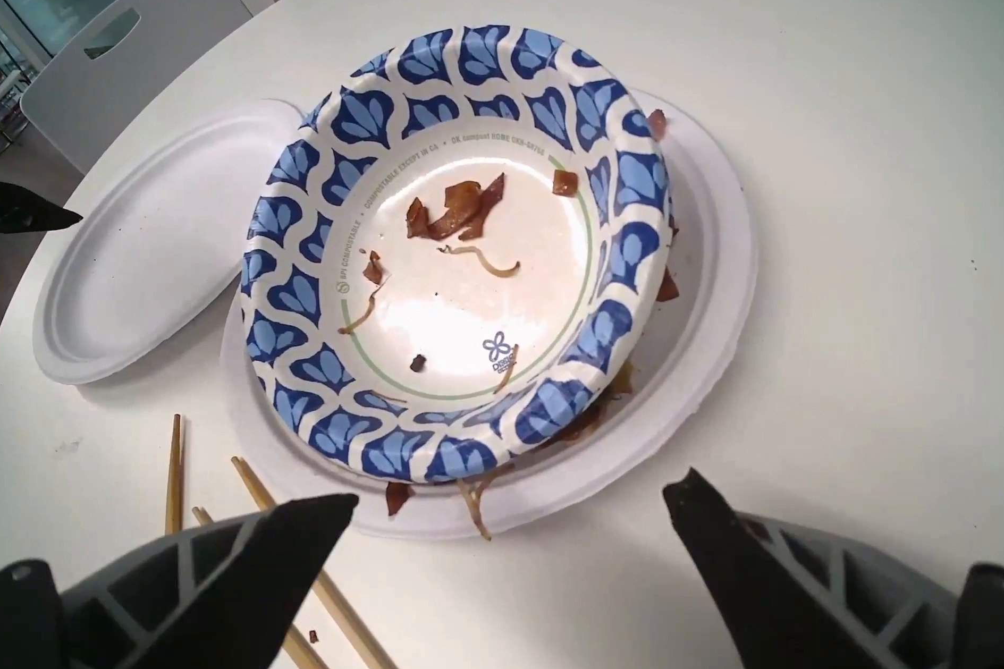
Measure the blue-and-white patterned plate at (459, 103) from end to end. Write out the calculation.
Physical span ~ 17.4 cm
Opposite edges: (345, 466), (566, 42)
Span in the image = sqrt((566 - 345)**2 + (466 - 42)**2) = 478 px
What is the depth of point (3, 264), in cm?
228.5
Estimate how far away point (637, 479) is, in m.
0.187
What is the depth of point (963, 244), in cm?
19.3
